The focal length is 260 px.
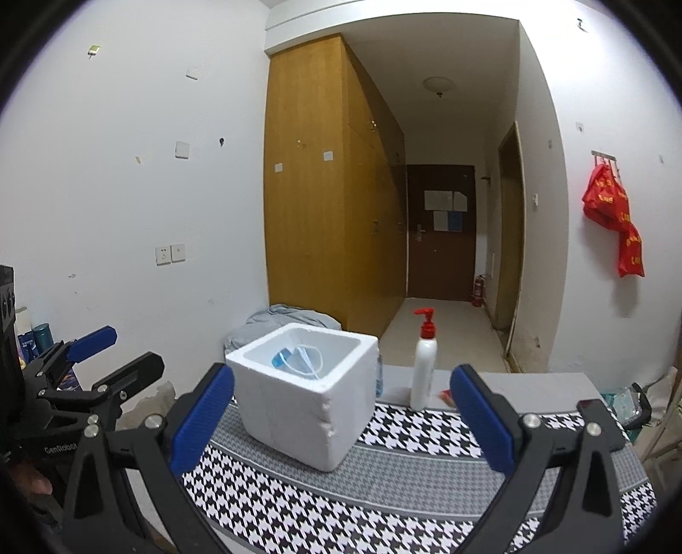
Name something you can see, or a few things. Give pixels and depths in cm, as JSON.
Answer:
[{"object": "masks", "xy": [299, 356], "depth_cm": 38.9}]

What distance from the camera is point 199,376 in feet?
4.012

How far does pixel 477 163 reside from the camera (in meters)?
3.092

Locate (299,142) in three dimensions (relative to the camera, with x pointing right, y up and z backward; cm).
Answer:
(-26.5, 93.4, -145.0)

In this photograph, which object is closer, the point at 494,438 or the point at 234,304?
the point at 494,438

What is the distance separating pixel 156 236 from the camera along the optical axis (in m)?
0.949

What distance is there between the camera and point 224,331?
1.406 m

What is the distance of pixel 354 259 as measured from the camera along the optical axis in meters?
1.683

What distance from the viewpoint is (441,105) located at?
2.269 meters

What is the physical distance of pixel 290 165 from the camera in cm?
151.1

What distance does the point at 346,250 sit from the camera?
1545 mm

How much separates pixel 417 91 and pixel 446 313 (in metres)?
2.656

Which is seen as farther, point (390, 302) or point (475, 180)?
point (475, 180)

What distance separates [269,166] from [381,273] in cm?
134.5

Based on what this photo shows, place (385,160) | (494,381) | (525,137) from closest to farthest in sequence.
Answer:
(494,381) → (525,137) → (385,160)

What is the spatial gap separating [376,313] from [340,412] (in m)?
2.024

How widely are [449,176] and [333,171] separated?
2.662 m

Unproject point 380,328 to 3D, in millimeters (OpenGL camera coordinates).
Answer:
(379, -373, -2500)
